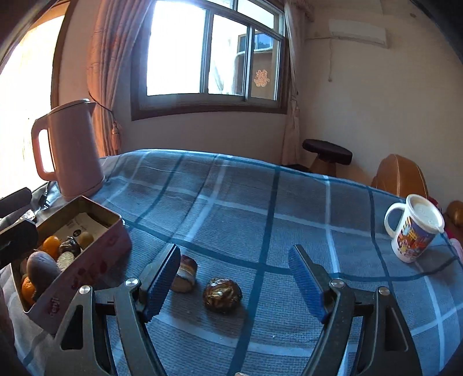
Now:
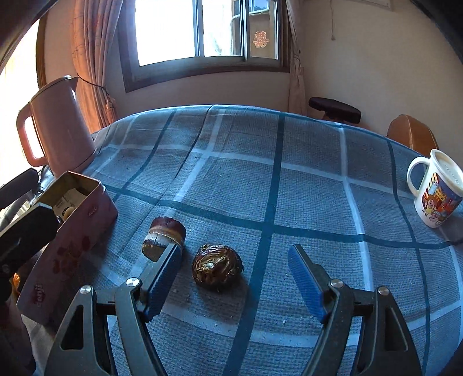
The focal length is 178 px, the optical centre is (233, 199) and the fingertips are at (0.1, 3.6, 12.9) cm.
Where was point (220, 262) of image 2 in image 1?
[226, 292]
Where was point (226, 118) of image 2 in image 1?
[229, 169]
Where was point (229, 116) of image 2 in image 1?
[232, 167]
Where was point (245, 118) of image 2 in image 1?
[245, 171]
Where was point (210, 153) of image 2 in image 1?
[214, 200]
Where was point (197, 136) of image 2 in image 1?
[203, 183]
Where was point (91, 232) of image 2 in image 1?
[109, 258]
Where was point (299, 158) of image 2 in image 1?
[289, 210]
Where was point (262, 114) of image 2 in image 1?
[259, 168]
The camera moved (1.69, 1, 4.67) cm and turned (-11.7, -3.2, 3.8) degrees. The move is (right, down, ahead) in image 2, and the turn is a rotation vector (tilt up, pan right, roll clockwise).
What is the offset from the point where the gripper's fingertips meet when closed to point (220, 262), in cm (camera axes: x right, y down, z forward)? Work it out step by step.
Match in image 1: (226, 292)
Lens distortion: large, but it has little effect on this depth
With the camera's turn undone = (226, 292) rotated by (11.7, 3.2, -3.8) degrees = (241, 250)
Parallax in x = 241 − 220 = 21 px
Pixels from centre = 241 − 233 = 8 px
Depth = (focal length × move right − pixels from centre × move ahead) ÷ parallax = (178 × 1.69 − 8 × 4.67) ÷ 21 = (300.82 − 37.36) ÷ 21 = 263.46 ÷ 21 = 12.5 cm
Right of the camera ≈ -1.0 cm
Down from the camera ≈ 4.7 cm
From the fingertips = (right, down, depth) − fingertips = (-1.0, 4.7, 12.5) − (0.1, 3.6, 12.9) = (-1.1, 1.1, -0.4) cm
If I closed now, would that point be between the fingertips? yes
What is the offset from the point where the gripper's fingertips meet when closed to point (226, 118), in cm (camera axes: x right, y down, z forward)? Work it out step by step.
Match in image 1: (229, 169)
Lens distortion: too large to triangulate
Estimated depth ≈ 27.7 cm
Right of the camera ≈ -1.2 cm
Down from the camera ≈ -13.6 cm
From the fingertips = (right, down, depth) − fingertips = (-1.2, -13.6, 27.7) − (0.1, 3.6, 12.9) = (-1.3, -17.2, 14.8) cm
If I closed now, would that point be between the fingertips? no
